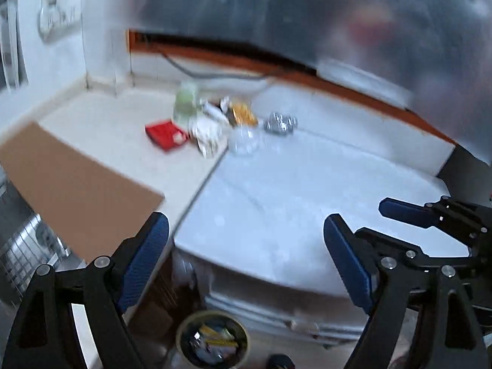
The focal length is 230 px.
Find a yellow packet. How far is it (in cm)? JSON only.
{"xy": [242, 114], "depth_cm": 58.6}
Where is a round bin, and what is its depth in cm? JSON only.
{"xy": [212, 342], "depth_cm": 70.1}
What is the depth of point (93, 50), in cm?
61.1
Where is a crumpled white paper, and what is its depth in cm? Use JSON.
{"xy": [208, 134], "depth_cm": 48.1}
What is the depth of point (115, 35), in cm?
57.3
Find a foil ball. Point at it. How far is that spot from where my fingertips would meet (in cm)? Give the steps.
Where the fingertips would meet: pixel (251, 211), depth ≈ 13.1 cm
Foil ball: pixel (280, 123), depth ≈ 60.7 cm
Ahead = object depth - fingertip depth = 60.7 - 13.1 = 47.6 cm
Right of the fingertips ≈ 7.8 cm
Down from the fingertips ≈ -10.9 cm
Distance = √(ahead² + right² + down²) = √(47.6² + 7.8² + (-10.9)²) = 49.5 cm
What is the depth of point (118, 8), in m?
0.467
